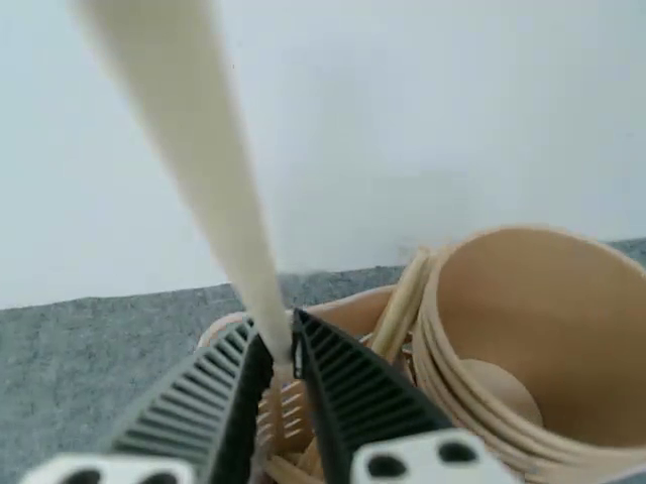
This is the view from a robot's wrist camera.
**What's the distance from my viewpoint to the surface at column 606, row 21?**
about 24.3 centimetres

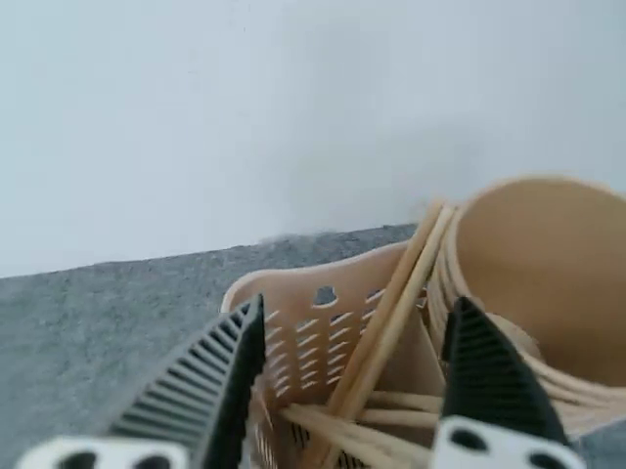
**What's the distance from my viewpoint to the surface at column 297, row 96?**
about 27.6 centimetres

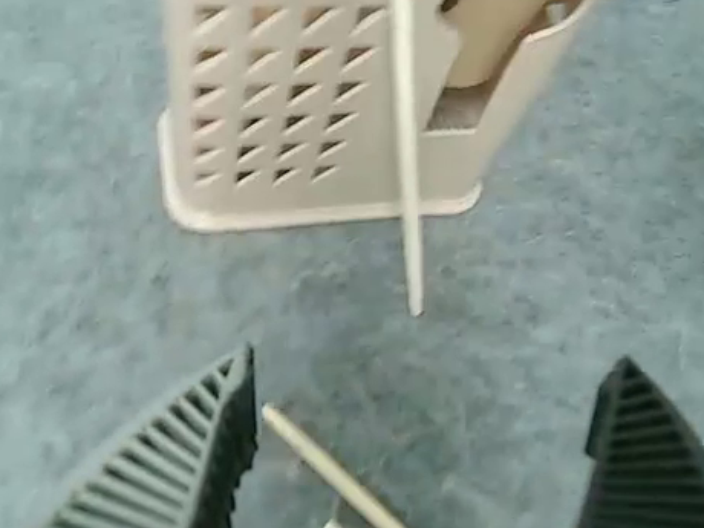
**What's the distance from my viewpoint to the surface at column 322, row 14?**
about 20.5 centimetres

